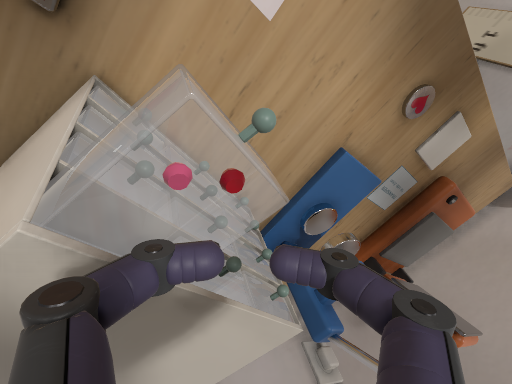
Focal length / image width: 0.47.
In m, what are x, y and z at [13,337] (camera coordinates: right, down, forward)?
(-0.127, 0.076, 0.133)

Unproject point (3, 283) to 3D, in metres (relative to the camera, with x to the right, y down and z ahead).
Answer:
(-0.109, 0.039, 0.109)

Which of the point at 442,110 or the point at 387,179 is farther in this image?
the point at 387,179

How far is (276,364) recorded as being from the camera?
0.471 meters

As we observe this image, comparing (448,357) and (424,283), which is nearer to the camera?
(448,357)

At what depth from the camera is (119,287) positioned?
3.36 inches

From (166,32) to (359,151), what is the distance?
32.4cm

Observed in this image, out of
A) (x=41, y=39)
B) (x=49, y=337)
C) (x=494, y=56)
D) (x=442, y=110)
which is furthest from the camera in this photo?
(x=494, y=56)

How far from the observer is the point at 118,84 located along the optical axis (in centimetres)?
25.0

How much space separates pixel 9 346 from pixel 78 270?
0.072 meters

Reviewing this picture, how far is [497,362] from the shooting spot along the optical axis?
0.637 metres

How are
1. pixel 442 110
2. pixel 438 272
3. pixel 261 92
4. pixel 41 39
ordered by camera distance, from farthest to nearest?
1. pixel 438 272
2. pixel 442 110
3. pixel 261 92
4. pixel 41 39

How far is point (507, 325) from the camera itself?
64.5 cm

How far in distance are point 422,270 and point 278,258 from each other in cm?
91.0

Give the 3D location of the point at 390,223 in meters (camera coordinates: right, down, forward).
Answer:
(0.308, 0.072, 0.579)

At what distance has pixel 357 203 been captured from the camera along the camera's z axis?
48.1 centimetres

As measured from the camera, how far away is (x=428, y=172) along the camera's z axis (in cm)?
52.3

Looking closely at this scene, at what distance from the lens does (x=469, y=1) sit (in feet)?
3.278

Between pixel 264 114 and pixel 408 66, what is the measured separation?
1.073 feet

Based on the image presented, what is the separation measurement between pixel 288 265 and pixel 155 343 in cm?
14.4

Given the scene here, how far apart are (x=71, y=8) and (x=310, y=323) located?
45.3cm

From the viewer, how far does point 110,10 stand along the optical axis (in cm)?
21.4

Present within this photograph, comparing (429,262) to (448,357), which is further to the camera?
(429,262)
